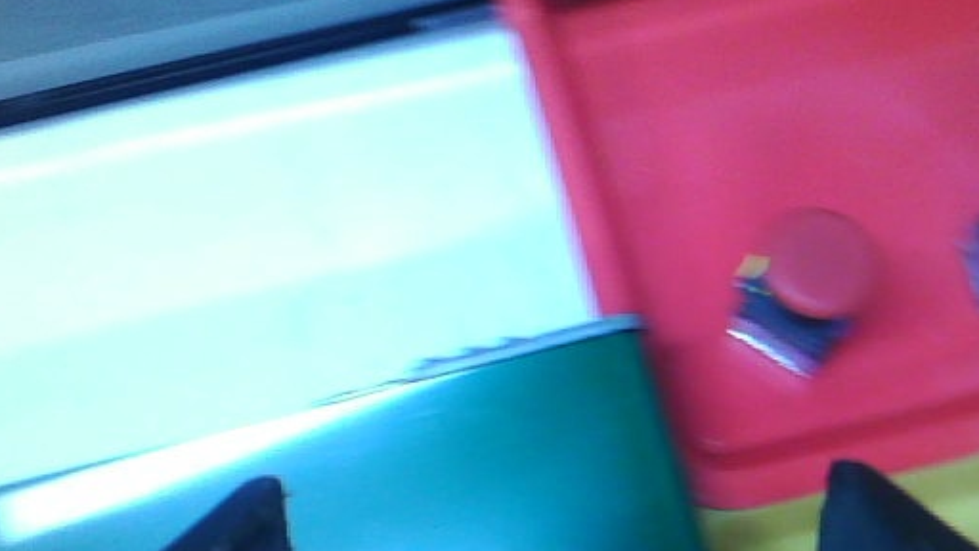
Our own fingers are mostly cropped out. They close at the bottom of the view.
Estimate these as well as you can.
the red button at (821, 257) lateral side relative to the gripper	right
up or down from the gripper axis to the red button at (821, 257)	down
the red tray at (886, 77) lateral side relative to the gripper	right
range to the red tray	42 centimeters
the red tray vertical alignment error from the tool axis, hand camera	up by 1 centimeter
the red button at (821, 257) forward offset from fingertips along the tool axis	20 centimeters
